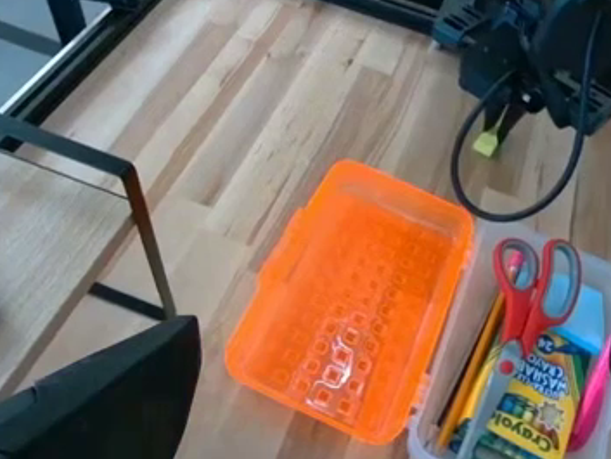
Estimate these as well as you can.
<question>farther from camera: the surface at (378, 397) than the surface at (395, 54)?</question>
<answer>no</answer>
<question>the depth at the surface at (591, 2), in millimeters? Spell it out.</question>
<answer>three hundred eighty-six millimetres</answer>
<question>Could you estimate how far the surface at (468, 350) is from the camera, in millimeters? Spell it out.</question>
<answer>four hundred twenty-four millimetres</answer>
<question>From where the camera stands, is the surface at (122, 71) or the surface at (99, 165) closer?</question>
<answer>the surface at (99, 165)</answer>
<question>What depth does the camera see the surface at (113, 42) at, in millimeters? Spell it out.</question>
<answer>six hundred nineteen millimetres</answer>
